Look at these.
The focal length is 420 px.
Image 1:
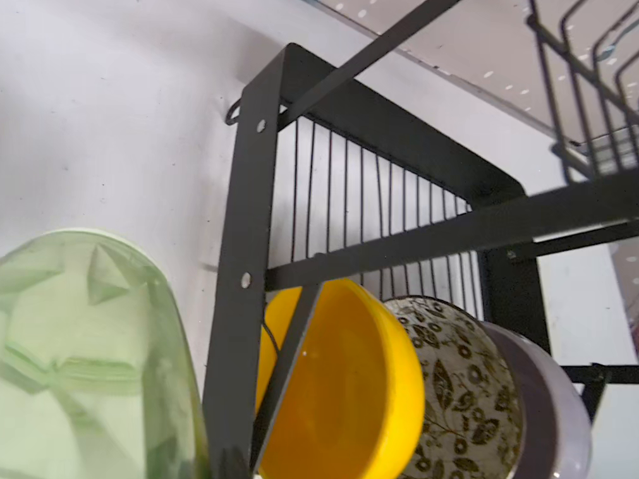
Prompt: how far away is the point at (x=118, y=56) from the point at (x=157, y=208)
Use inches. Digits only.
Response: 4.2

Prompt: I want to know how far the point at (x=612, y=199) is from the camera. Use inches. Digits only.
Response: 5.0

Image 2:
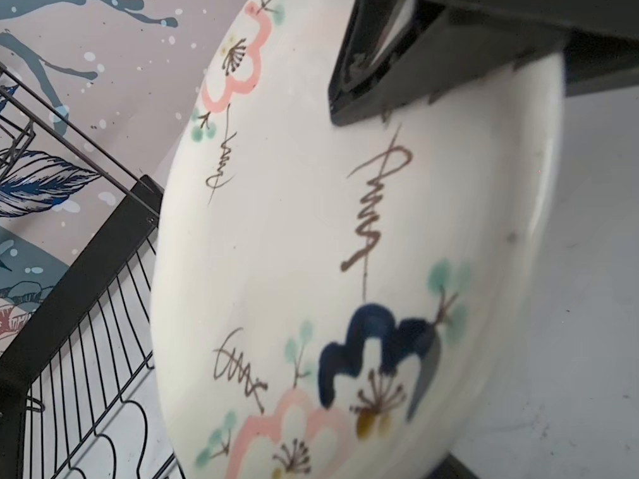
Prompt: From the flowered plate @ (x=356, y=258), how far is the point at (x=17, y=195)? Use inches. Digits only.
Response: 22.8

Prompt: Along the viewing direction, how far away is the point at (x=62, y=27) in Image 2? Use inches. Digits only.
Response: 19.6

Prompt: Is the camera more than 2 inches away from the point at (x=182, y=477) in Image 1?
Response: yes

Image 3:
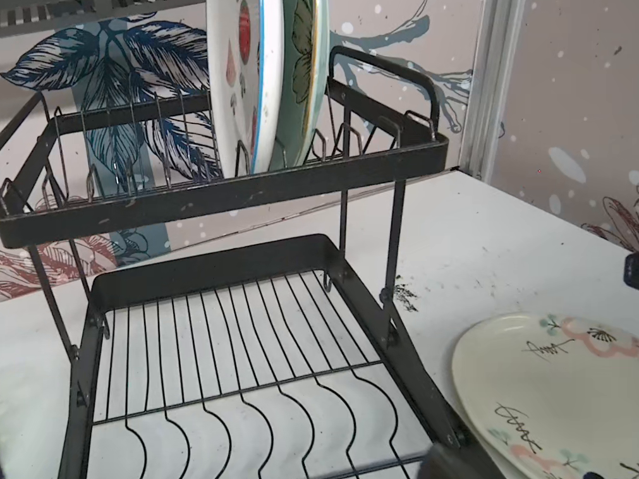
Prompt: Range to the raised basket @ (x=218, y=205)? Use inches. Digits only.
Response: 9.2

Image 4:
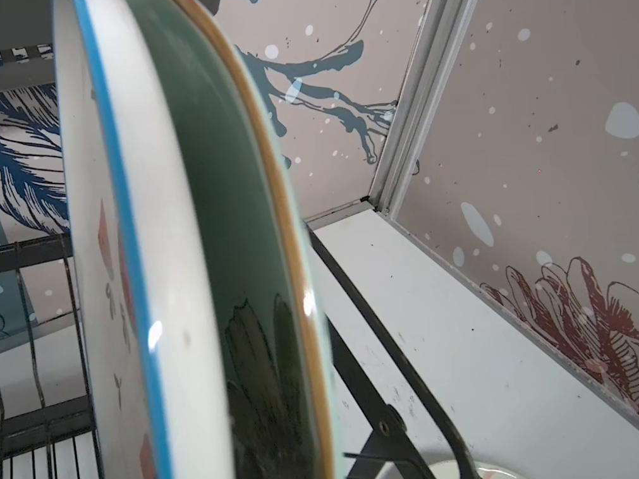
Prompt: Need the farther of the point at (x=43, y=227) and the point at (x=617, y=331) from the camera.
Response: point at (x=617, y=331)

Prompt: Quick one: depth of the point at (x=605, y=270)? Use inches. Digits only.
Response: 22.9

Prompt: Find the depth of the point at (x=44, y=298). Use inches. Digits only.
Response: 17.8

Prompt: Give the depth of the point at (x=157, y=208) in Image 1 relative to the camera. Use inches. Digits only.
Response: 10.4

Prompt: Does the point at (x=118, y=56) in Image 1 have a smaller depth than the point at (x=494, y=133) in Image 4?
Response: yes

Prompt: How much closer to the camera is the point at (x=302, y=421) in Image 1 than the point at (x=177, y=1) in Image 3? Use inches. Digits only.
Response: 5.3

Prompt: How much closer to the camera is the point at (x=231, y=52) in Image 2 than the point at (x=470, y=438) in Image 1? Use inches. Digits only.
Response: 3.4

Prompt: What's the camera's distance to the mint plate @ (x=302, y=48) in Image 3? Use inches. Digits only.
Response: 9.0

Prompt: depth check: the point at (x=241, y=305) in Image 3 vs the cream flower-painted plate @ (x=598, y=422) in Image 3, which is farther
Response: point at (x=241, y=305) in Image 3

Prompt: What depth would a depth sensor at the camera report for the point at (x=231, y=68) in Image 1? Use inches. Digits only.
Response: 13.3

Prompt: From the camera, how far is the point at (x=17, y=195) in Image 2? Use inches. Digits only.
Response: 20.1

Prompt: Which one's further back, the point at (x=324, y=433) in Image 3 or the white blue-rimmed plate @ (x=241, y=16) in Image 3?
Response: point at (x=324, y=433) in Image 3

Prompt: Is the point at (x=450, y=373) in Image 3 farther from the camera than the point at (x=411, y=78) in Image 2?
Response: yes

